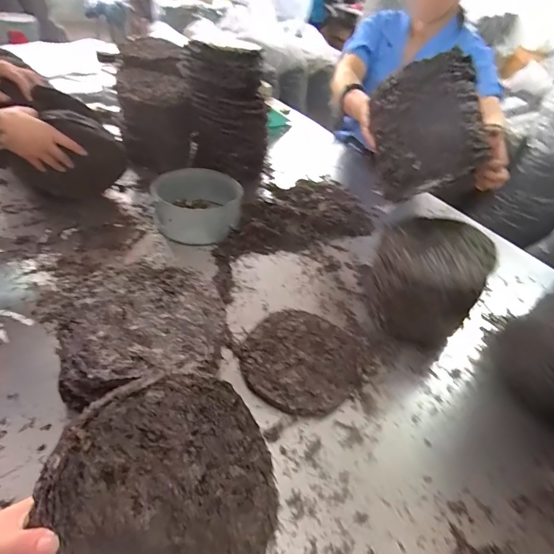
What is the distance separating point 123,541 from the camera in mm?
297

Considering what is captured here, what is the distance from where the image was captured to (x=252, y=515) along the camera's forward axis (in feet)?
1.205

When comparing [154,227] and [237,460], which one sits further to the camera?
[154,227]

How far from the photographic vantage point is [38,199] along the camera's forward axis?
91.2cm

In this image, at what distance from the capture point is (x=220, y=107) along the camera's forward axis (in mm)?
1015

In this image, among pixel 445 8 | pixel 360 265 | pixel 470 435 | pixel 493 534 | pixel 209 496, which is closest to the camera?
pixel 209 496

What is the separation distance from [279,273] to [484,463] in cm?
48.7

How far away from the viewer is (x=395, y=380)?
657 mm

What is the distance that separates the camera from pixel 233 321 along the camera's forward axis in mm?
711

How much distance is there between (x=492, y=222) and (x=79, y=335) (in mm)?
2106

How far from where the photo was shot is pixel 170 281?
562 mm

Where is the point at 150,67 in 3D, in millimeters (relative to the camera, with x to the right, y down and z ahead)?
(-361, -598, 1097)

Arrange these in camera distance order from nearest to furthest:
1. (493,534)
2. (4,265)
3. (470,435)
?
(493,534), (470,435), (4,265)

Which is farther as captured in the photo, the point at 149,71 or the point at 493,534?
the point at 149,71

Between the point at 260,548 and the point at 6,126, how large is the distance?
31.64 inches

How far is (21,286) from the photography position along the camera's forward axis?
2.337ft

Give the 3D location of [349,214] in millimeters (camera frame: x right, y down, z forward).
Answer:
(191, -163, 1004)

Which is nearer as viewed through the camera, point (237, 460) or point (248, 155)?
point (237, 460)

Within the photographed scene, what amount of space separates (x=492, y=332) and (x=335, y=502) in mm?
508

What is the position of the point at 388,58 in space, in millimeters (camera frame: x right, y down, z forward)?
(347, -675, 1177)

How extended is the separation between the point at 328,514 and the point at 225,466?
20.1cm

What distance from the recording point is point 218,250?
0.848 metres

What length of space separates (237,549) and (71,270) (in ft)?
1.984
